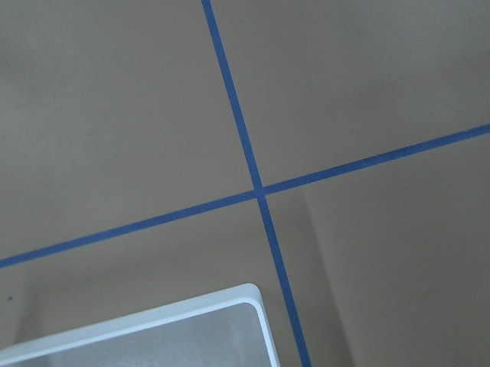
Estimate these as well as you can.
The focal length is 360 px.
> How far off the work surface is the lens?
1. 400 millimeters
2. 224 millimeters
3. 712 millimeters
1
